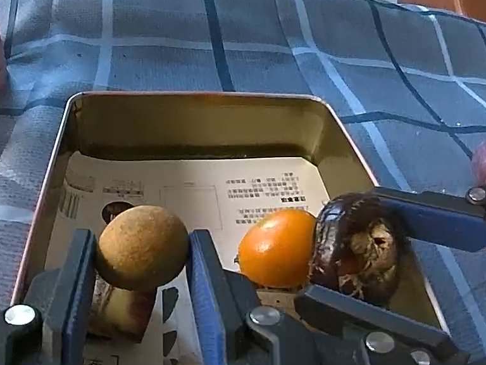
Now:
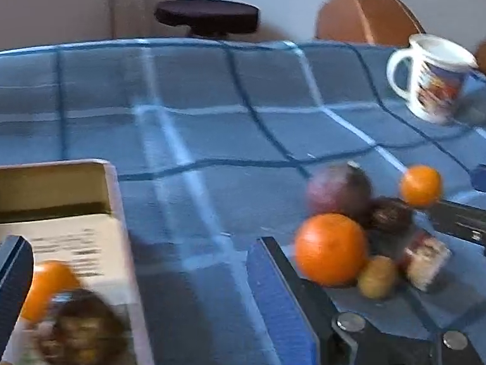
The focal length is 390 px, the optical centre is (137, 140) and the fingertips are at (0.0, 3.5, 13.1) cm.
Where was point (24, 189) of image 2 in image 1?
[218, 121]
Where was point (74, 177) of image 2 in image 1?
[276, 112]
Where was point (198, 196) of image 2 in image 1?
[380, 148]
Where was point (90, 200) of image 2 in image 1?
[288, 141]
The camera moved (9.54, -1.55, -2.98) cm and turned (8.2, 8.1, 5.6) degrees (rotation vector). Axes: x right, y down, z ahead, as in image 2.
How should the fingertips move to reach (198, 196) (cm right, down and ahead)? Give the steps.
In image 1: (380, 148)
Lens distortion: too large to triangulate
Depth by eye: about 29.2 cm
Right of the camera = (x - centre x) * depth / focal length = (198 - 137) * 29.2 / 390 = 4.6 cm
Down from the camera = (y - centre y) * depth / focal length = (196 - 140) * 29.2 / 390 = 4.2 cm
Offset = (right, down, depth) - fingertips = (4.6, 4.2, 29.2) - (0.0, 3.5, 13.1) = (4.6, 0.7, 16.1) cm
Between the fingers? no
